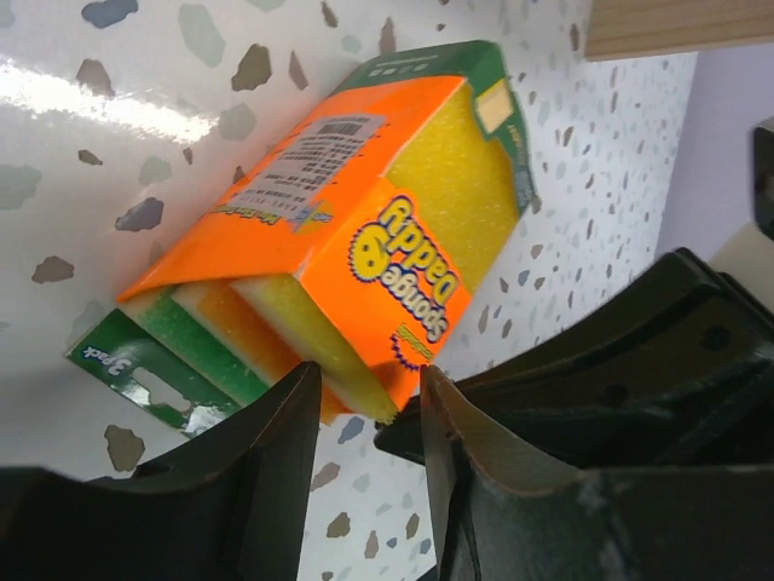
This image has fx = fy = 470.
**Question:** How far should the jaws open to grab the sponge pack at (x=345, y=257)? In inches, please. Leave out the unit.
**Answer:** 3.5

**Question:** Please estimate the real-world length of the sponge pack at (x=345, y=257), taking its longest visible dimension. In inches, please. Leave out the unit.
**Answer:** 5.7

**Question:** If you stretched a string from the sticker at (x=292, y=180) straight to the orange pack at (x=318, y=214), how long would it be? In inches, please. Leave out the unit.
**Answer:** 1.0

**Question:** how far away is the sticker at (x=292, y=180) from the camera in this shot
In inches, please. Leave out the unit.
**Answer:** 5.7

